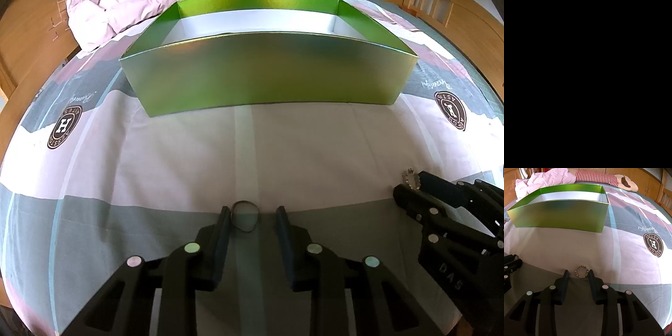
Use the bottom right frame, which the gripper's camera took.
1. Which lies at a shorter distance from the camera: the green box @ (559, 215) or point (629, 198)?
green box @ (559, 215)
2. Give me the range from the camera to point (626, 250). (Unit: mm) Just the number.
155
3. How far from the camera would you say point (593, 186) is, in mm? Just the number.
225
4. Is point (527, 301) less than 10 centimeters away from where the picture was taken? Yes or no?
Yes.
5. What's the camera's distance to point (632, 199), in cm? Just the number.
39.8
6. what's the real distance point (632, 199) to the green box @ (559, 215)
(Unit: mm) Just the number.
536
